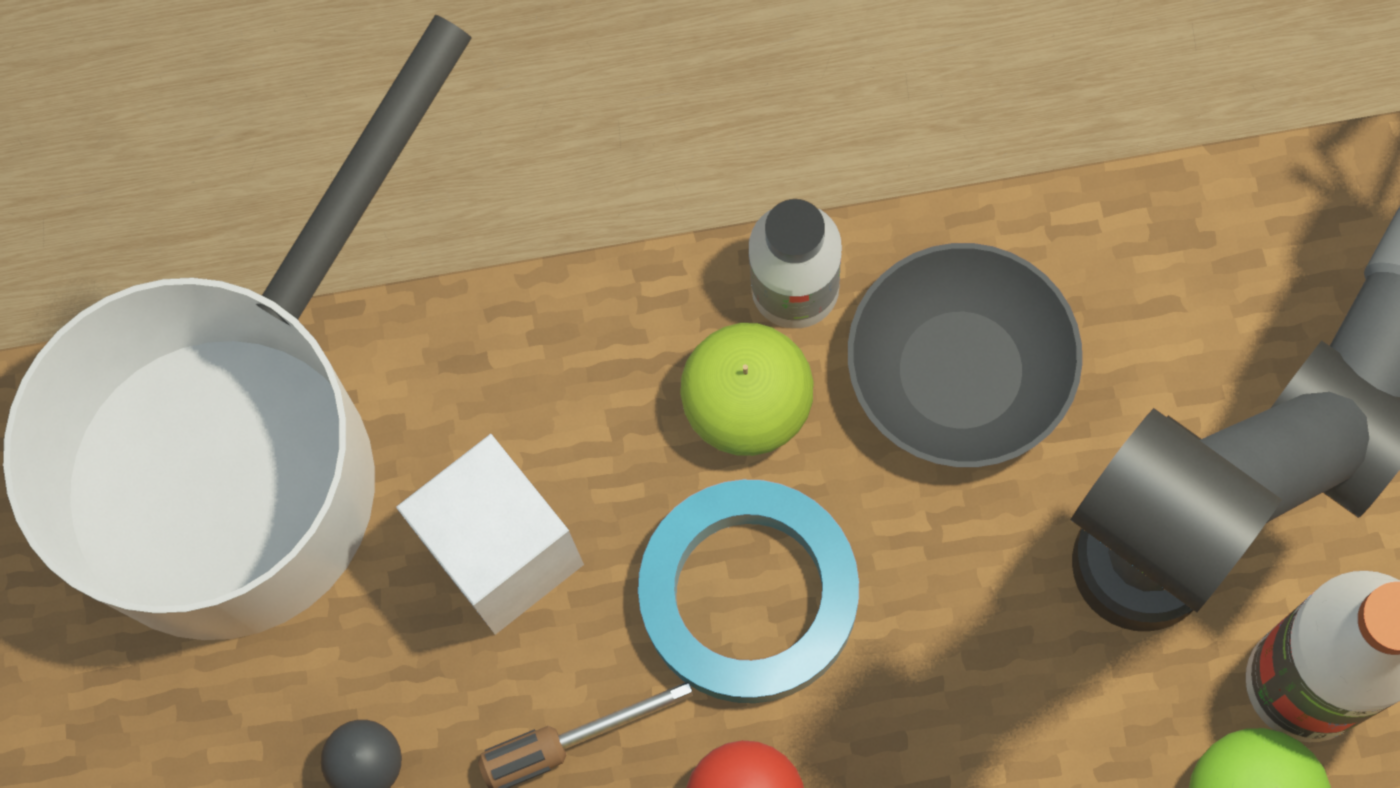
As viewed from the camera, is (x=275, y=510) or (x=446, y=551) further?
(x=275, y=510)

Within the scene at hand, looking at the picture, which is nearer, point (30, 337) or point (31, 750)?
point (31, 750)

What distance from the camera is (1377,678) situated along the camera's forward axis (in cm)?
103.8

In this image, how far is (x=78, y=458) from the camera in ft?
4.078

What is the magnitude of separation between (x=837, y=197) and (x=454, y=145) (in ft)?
1.105

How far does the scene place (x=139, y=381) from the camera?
1253 millimetres

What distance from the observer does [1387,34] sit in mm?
2026

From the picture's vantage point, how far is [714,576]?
1.216 metres

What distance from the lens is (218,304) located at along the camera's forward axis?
1197 millimetres

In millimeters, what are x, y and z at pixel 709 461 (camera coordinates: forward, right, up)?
(1233, 5, -36)

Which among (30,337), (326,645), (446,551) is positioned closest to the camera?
(446,551)

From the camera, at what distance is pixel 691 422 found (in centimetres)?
120.1

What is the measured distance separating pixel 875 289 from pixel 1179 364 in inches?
6.61

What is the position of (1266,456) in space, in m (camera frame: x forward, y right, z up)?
(0.918, 0.223, -0.025)

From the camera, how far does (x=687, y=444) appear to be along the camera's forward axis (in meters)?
1.236

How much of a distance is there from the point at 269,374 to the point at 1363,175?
599 millimetres

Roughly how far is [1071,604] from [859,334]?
177 mm
